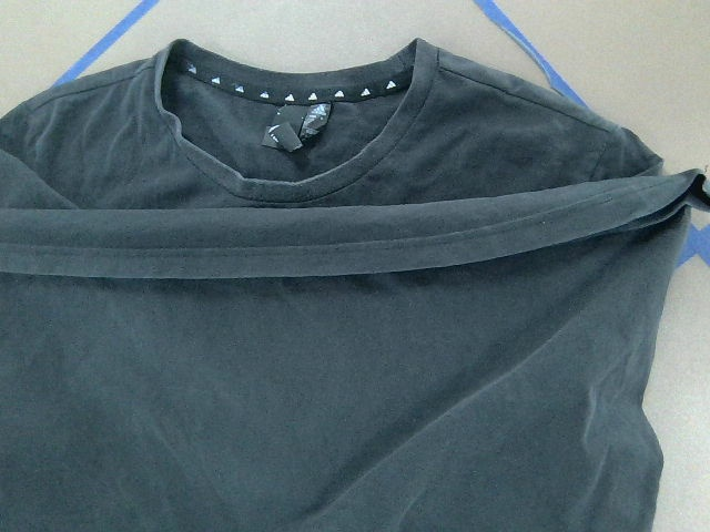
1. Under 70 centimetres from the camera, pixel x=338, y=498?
yes
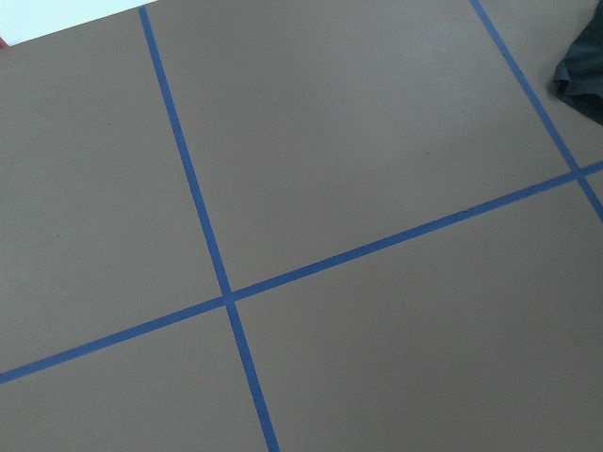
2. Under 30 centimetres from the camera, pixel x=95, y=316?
no
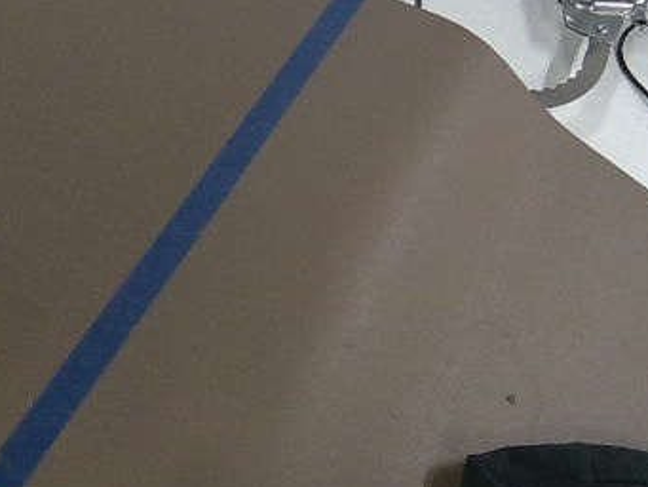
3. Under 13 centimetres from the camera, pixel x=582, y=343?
no
